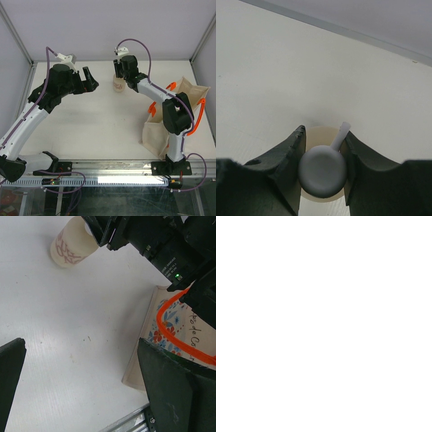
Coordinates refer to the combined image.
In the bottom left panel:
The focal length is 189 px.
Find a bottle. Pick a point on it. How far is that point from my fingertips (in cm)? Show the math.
Where the fingertips would meet: at (82, 341), depth ≈ 14.9 cm
Bottle: at (68, 243), depth ≈ 37.4 cm
Ahead = object depth - fingertip depth = 37.4 - 14.9 = 22.5 cm
Right of the fingertips ≈ -2.7 cm
Down from the fingertips ≈ -16.7 cm
Total distance = sqrt(ahead^2 + right^2 + down^2) = sqrt(22.5^2 + (-2.7)^2 + (-16.7)^2) = 28.2 cm
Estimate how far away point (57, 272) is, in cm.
46.6
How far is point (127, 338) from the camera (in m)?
0.544
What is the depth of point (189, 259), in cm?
22.8
